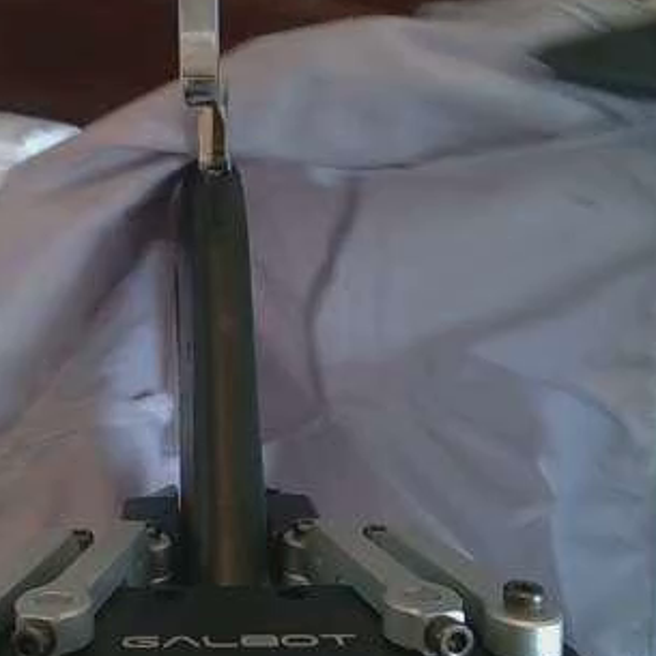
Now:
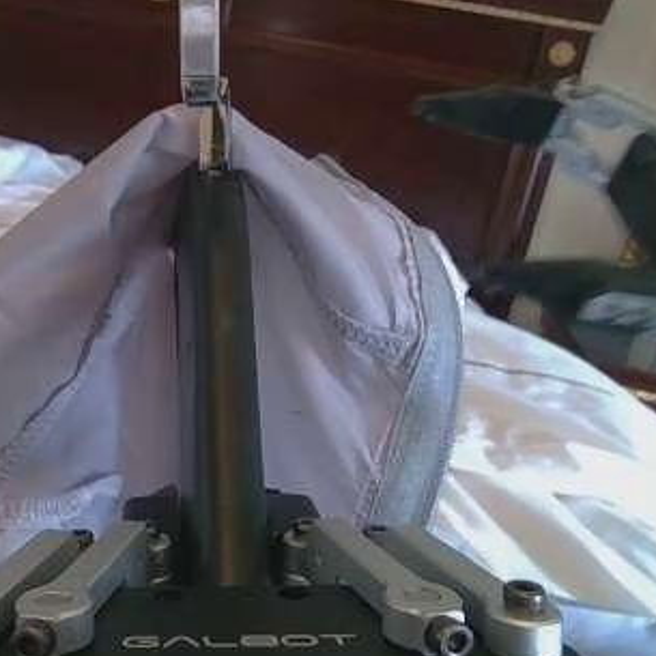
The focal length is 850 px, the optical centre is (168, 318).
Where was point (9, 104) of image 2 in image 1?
[47, 86]
